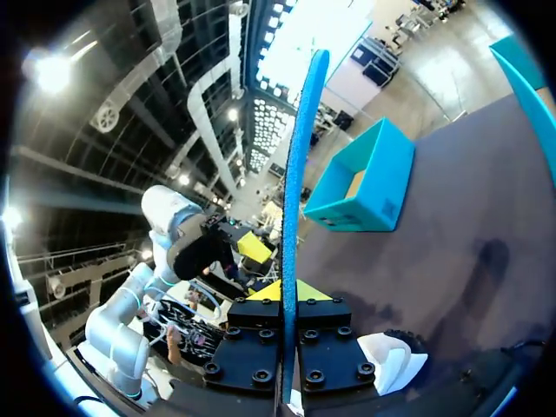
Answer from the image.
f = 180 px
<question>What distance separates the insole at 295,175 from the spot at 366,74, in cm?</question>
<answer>Around 559.4 centimetres.</answer>
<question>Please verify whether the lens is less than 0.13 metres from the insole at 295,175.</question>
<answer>Yes.</answer>
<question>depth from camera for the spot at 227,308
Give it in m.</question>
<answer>Approximately 3.549 metres.</answer>
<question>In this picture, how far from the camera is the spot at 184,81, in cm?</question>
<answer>About 363.5 centimetres from the camera.</answer>
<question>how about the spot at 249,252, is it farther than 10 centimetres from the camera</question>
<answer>Yes.</answer>
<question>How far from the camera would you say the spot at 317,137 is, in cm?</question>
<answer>Looks like 642.1 centimetres.</answer>
